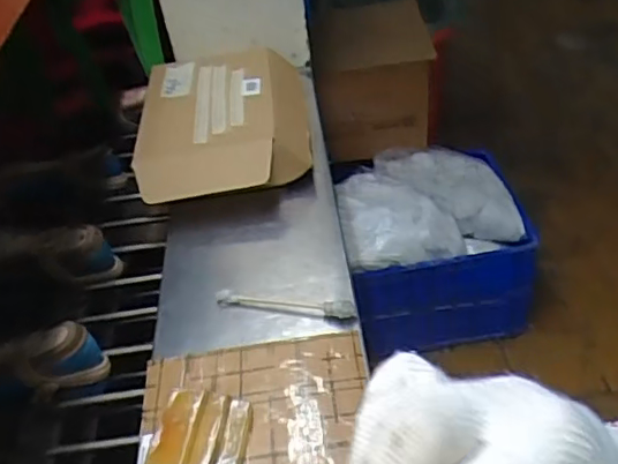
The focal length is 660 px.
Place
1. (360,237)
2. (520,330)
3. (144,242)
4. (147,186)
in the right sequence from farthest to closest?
1. (520,330)
2. (360,237)
3. (144,242)
4. (147,186)

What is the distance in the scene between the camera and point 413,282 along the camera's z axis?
5.004 feet

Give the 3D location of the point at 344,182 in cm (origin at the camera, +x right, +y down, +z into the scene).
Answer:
(8.4, -11.7, 156.7)

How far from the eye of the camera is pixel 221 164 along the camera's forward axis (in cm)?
91.9

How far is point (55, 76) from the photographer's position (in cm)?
118.9

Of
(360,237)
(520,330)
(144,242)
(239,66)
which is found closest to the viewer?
(144,242)

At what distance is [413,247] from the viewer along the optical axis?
4.915 feet

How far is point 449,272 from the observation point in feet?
5.04

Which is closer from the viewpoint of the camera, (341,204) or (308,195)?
(308,195)

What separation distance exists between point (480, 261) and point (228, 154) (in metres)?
0.81

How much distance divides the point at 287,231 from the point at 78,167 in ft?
1.24

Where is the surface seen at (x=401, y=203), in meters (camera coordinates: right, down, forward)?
(0.218, -0.067, 1.536)

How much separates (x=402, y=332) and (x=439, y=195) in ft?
1.14

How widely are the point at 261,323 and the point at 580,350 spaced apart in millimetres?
1030

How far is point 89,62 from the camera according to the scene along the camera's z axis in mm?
1184

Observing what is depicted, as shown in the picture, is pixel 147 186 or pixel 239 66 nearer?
pixel 147 186

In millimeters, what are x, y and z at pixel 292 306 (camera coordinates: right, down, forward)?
(-20, 89, 787)

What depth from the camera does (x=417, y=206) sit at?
155.0 cm

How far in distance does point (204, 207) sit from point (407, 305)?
74.4 cm

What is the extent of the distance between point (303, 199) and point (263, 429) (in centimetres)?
39.0

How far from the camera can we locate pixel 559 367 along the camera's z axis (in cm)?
147.8

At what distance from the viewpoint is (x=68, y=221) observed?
1068 mm

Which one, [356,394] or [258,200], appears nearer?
[356,394]
